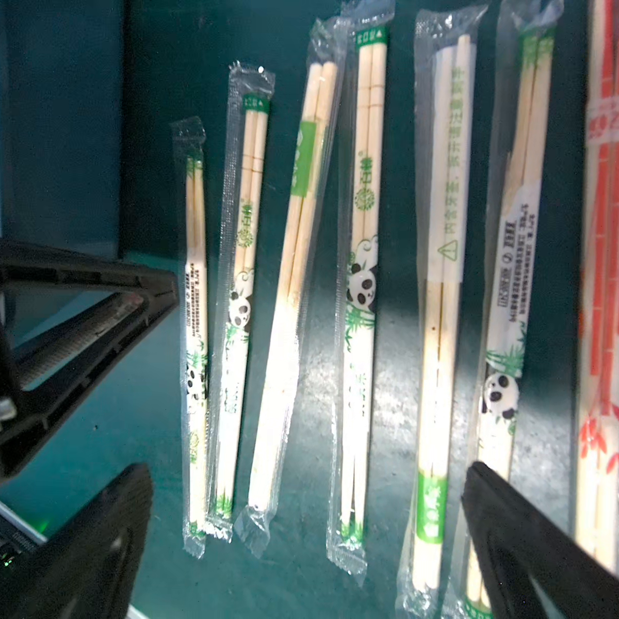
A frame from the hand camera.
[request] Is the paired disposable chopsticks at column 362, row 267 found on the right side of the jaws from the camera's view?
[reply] yes
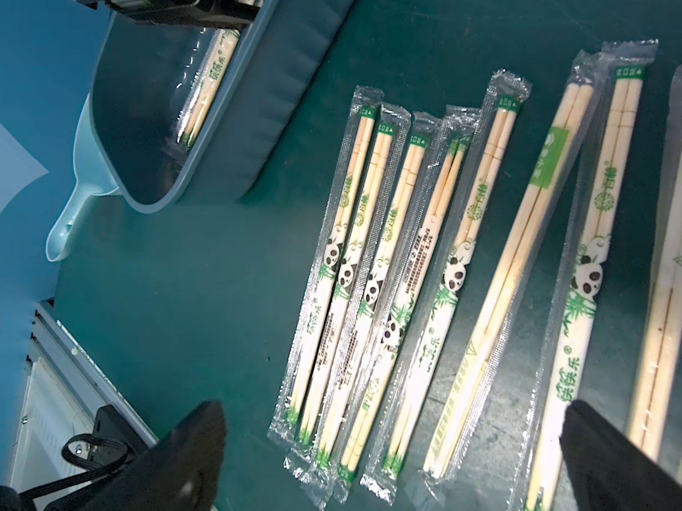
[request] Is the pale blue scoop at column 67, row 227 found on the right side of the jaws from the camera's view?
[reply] no
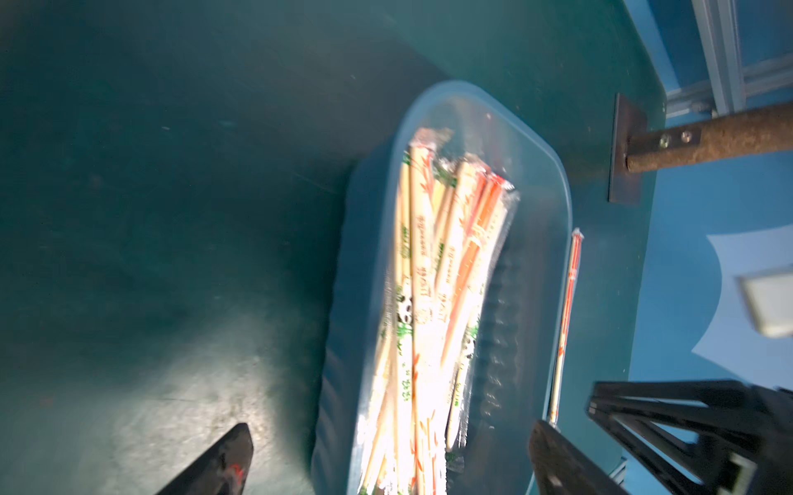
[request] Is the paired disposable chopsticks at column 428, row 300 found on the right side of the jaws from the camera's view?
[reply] yes
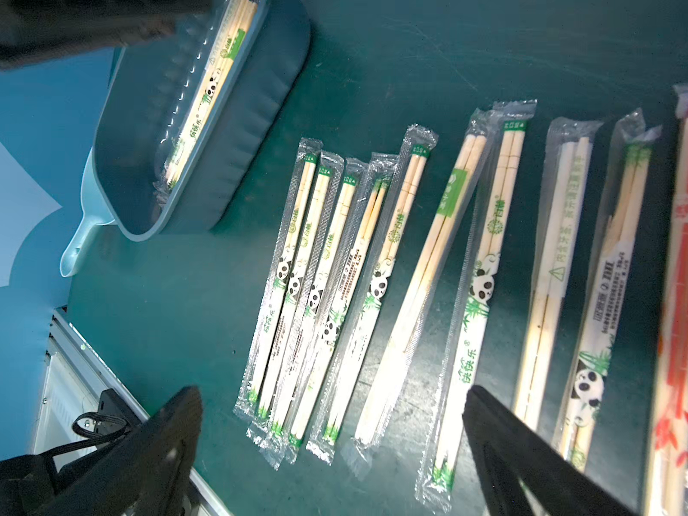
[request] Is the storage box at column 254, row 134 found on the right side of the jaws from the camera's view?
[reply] no
